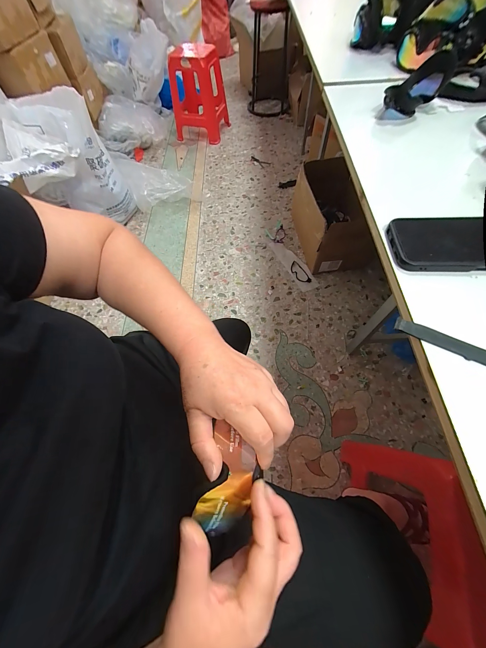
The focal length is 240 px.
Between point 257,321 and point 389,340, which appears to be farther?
point 257,321

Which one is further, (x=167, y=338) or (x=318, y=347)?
(x=318, y=347)

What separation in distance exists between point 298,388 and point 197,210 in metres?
1.272

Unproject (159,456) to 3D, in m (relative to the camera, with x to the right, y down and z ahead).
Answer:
(-0.098, 0.156, 0.278)

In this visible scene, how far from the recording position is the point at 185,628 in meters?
0.161

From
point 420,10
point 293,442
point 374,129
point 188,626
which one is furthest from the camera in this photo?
point 293,442

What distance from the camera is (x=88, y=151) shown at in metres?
1.089

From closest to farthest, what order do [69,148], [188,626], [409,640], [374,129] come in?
1. [188,626]
2. [409,640]
3. [374,129]
4. [69,148]

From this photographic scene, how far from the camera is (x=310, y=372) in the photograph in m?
0.992

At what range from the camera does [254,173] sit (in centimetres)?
162.9

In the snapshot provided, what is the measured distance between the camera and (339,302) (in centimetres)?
113.8

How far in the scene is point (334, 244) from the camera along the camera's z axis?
103.0cm

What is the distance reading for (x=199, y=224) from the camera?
1.444 meters

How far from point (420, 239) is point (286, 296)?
0.891 metres

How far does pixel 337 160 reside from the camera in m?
1.142

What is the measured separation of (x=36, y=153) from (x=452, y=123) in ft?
4.645

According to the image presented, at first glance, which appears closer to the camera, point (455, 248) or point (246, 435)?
point (246, 435)

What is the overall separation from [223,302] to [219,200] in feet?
2.616

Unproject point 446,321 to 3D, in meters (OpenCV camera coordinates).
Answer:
(0.247, -0.003, 0.287)

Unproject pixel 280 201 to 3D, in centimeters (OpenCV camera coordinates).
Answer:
(23.2, -76.4, 148.4)

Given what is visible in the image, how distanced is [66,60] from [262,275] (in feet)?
5.630

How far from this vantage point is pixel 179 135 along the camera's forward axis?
190.3cm

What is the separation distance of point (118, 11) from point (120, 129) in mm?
828
